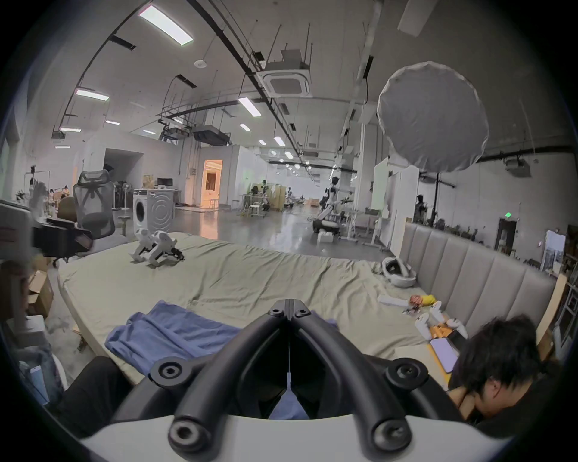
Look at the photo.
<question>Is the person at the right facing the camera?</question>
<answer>No, the person's head is bowed down.</answer>
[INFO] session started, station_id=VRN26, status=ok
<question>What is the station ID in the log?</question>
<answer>The station ID is VRN26.</answer>
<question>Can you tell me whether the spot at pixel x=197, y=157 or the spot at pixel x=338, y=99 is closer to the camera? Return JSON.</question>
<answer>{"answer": "spot at pixel x=338, y=99"}</answer>
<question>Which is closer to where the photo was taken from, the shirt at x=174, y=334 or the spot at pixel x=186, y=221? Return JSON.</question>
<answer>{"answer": "shirt at x=174, y=334"}</answer>
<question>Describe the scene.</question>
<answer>A black gripper points toward a bed with a pale greenish sheet and a crumpled blue cloth on it, inside a large, open indoor space. A padded grey headboard runs along the right, where a dark-haired person is bent over. Behind the bed are a white front-loading washer, an office chair and various equipment under ceiling lights.</answer>
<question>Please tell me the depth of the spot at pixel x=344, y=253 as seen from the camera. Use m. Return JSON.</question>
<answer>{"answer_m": 3.04}</answer>
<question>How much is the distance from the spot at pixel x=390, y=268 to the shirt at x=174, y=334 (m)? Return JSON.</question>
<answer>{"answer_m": 1.14}</answer>
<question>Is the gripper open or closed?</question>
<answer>The gripper looks closed, with its fingertips together.</answer>
